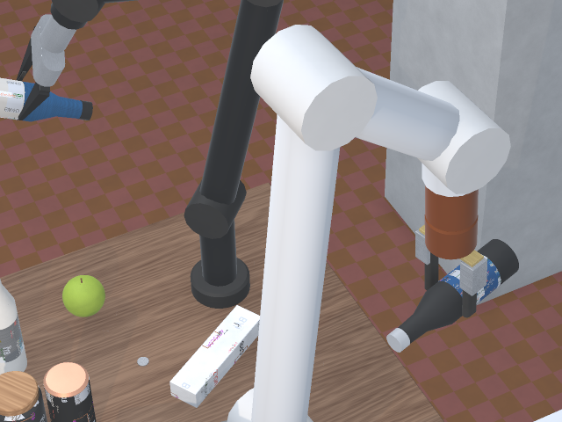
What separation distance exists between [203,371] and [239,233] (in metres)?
0.336

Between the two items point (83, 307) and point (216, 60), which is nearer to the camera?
point (83, 307)

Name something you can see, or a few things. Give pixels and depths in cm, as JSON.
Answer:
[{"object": "bottle", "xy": [47, 108], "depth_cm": 233.6}]

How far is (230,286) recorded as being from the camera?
2437 millimetres

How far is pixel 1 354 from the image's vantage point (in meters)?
2.308

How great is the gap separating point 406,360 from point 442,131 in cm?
156.8

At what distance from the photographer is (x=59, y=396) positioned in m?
2.172

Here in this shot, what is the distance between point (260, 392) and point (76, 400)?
29.7 centimetres

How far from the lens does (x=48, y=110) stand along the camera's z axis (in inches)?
92.09

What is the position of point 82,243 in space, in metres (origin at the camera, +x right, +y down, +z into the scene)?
(-0.481, 0.080, 3.657)

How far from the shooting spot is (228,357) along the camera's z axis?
91.97 inches

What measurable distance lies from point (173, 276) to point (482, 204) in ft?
3.247

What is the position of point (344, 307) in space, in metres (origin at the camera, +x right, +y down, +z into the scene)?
(0.103, 0.156, 2.447)

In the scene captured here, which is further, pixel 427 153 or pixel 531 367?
pixel 531 367

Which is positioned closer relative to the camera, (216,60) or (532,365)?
(532,365)

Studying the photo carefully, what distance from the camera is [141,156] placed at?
12.734ft

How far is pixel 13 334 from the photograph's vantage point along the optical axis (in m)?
2.293

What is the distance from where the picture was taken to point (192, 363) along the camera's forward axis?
232.3 centimetres
